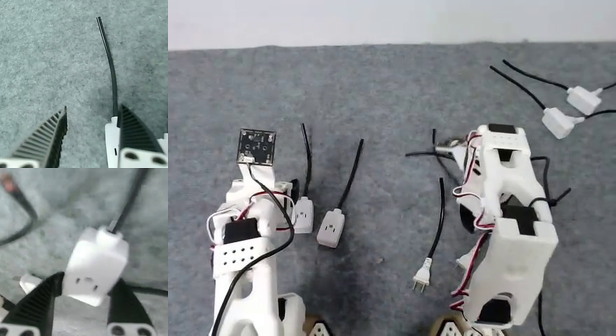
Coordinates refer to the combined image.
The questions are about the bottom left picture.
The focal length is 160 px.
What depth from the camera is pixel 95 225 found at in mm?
92

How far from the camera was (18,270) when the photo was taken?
0.155m

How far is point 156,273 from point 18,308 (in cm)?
8.5

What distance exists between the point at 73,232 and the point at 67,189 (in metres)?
0.028

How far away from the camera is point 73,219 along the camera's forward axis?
9.4cm

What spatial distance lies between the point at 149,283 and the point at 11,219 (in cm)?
10.7

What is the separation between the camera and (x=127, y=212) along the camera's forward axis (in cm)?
8.1

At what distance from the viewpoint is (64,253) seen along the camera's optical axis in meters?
0.118

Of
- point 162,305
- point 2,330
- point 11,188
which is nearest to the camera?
point 2,330

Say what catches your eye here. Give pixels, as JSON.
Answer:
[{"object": "white outlet socket", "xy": [97, 257]}]

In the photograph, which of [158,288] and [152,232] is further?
[158,288]

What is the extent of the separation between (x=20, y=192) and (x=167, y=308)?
13.1 centimetres

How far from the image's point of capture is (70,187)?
0.081m

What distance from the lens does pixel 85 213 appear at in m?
0.089

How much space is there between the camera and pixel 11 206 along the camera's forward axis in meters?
0.103

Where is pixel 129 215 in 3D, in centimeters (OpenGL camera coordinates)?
(2.3, 1.9, -8.1)

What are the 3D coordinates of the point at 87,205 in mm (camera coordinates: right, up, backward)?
(2, 25, -85)

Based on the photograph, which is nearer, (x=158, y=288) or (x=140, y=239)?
(x=140, y=239)
